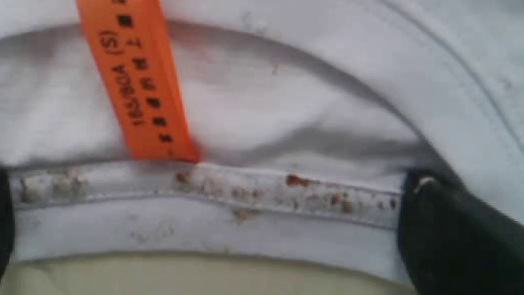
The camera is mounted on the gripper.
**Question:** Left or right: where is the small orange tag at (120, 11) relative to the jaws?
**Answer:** left

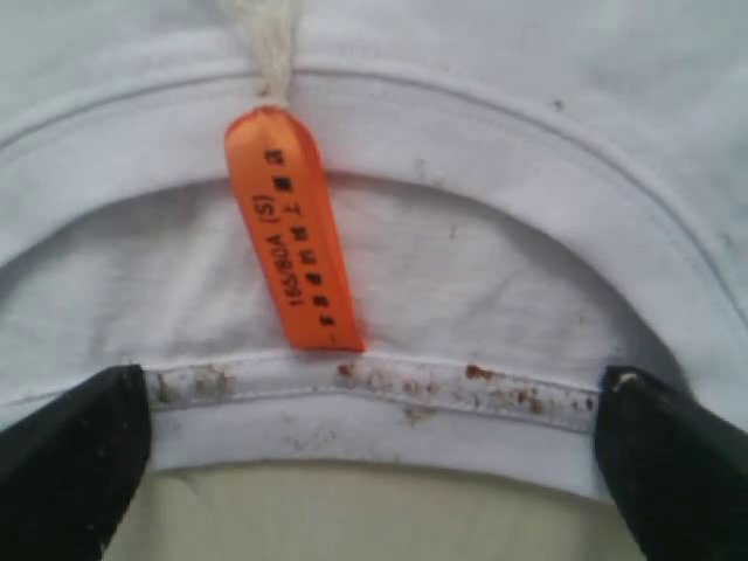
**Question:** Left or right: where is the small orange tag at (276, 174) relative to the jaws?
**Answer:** left

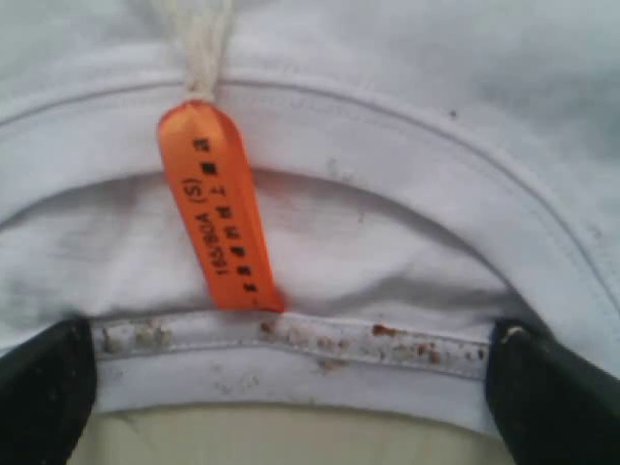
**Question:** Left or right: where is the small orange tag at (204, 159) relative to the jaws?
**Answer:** left

